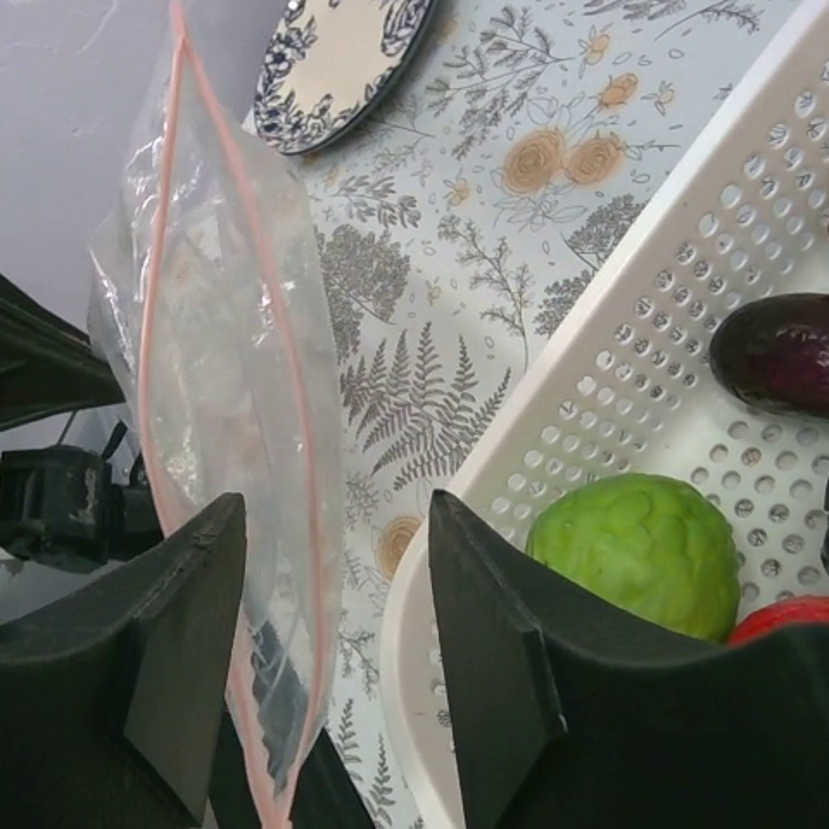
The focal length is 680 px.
Distance from the claw tips to the white basket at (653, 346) is estimated at 17.1 cm.
To be level with the eggplant, the gripper must still advance 7.7 cm.
From the fingertips, the distance to the light-green ball comes to 12.8 cm.
Lining my fingers up with the eggplant takes a sideways move of 15.5 cm right.
